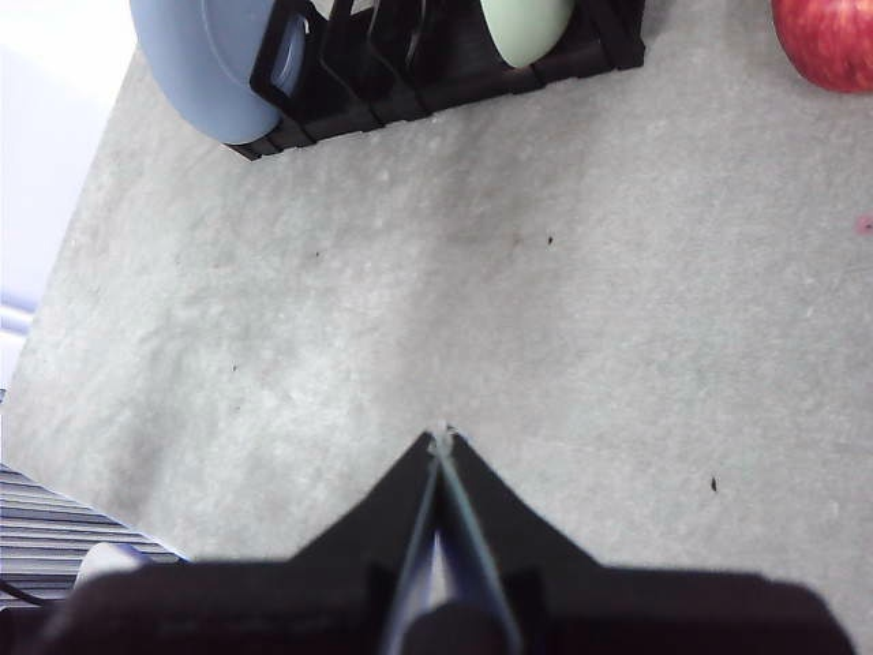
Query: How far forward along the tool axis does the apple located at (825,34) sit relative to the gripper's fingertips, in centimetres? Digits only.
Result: 17.0
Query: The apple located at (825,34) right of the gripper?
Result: yep
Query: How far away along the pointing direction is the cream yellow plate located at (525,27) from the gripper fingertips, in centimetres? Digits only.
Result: 24.6
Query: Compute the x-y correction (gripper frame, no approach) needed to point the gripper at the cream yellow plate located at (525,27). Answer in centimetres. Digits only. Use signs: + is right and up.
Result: [4.2, 10.1]
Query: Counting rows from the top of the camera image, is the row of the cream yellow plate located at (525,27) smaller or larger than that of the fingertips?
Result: smaller
